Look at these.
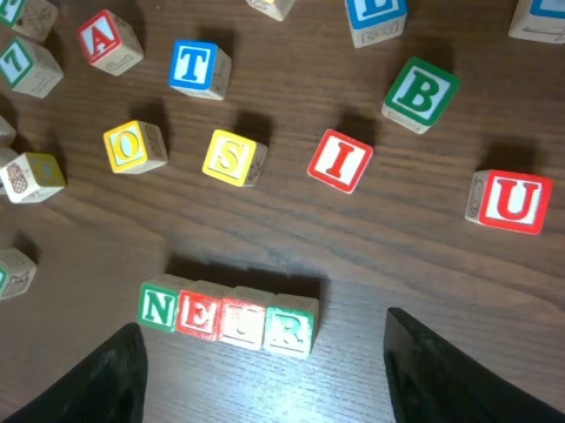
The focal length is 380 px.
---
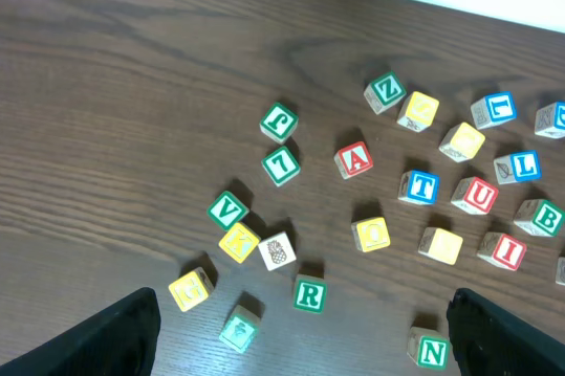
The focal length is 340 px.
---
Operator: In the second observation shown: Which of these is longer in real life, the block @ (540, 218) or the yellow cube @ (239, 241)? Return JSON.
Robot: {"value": "block"}
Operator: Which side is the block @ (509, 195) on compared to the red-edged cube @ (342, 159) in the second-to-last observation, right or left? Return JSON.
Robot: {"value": "right"}
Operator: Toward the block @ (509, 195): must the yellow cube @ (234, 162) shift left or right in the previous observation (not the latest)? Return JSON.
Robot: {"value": "right"}
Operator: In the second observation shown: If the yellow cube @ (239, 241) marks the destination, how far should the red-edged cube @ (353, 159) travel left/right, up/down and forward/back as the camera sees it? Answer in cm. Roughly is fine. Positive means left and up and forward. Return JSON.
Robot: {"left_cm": 12, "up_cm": -8, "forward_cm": -1}
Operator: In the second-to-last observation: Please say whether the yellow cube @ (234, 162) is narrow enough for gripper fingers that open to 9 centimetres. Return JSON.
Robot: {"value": true}
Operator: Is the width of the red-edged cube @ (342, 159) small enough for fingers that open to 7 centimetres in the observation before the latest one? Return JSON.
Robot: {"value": true}
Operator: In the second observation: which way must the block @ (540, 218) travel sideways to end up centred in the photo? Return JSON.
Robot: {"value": "left"}
